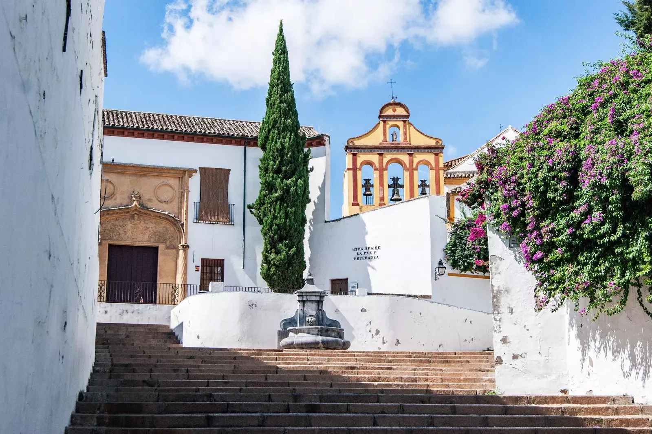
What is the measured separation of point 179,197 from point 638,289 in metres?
18.4

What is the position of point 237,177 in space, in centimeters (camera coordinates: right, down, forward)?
(-315, -139, 2533)

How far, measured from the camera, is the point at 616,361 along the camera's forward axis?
8938 millimetres

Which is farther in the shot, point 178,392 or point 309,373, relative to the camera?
point 309,373

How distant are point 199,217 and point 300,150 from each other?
423 cm

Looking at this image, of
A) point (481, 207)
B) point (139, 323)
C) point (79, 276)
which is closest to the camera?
point (79, 276)

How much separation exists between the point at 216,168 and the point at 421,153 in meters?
7.68

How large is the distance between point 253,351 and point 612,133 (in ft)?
25.6

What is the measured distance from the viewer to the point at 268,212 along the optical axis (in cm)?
2344

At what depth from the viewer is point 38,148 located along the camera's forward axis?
10.3 ft

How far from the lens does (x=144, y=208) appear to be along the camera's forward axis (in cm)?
2425

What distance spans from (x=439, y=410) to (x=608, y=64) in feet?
16.6

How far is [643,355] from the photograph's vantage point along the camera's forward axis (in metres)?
8.62

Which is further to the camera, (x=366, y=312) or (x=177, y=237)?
(x=177, y=237)

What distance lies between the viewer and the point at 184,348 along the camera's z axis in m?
14.4

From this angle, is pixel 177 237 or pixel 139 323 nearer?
pixel 139 323

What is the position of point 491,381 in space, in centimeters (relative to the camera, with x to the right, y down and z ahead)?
(243, 243, 1052)

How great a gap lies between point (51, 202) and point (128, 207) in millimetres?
20856

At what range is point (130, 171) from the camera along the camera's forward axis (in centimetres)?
2428

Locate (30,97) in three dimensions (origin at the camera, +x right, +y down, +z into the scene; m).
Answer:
(-1.18, -0.48, 2.84)

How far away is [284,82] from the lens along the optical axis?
945 inches

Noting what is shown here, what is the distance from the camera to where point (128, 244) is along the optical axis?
79.2ft

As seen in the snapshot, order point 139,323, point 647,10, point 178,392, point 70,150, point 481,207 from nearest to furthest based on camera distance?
1. point 70,150
2. point 178,392
3. point 481,207
4. point 647,10
5. point 139,323
